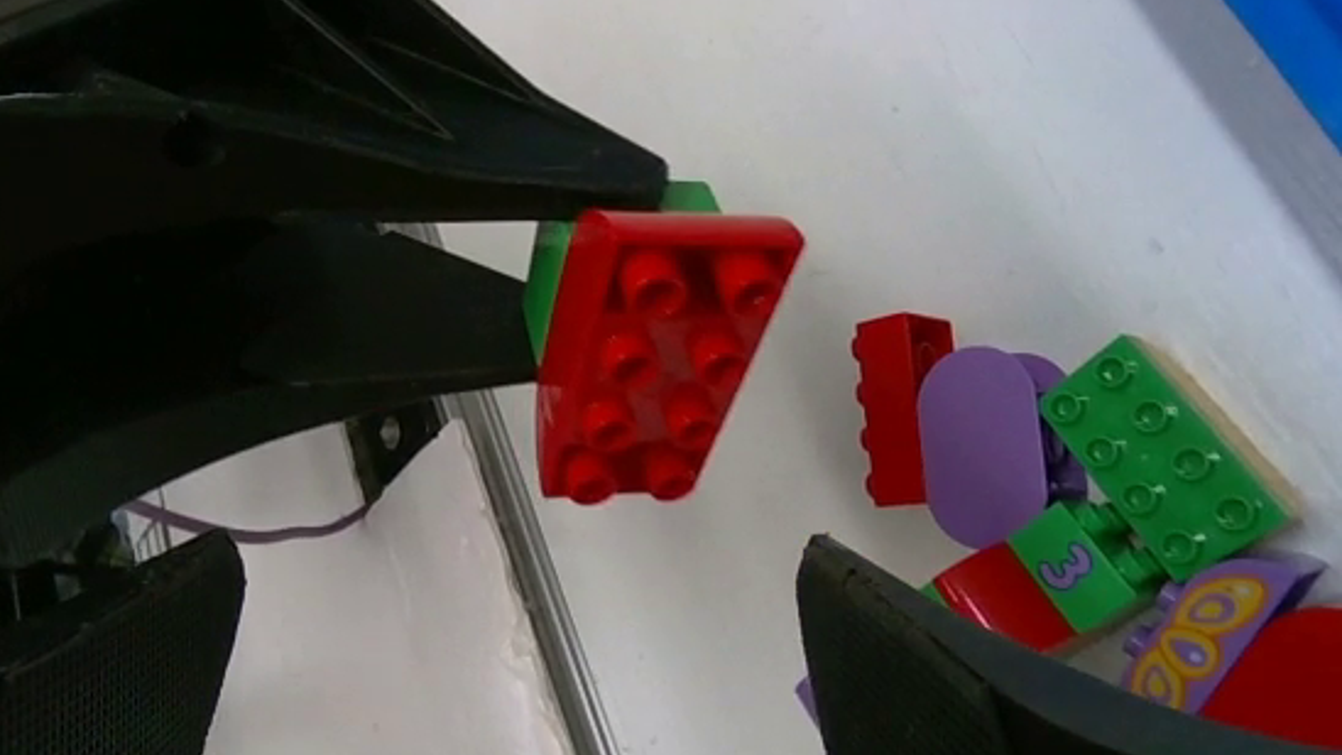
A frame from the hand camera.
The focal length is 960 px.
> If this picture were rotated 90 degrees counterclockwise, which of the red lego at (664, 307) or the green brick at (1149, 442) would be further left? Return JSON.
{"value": "the red lego"}
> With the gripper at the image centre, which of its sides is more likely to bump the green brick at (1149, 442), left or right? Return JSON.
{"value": "right"}
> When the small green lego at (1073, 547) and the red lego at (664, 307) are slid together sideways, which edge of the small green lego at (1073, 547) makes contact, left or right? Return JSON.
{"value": "left"}
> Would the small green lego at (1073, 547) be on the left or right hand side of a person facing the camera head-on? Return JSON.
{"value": "left"}
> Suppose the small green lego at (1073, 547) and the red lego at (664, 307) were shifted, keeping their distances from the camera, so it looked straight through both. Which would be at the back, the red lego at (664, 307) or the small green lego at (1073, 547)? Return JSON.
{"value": "the small green lego"}
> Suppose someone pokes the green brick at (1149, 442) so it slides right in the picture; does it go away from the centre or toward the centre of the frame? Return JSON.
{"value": "away from the centre"}
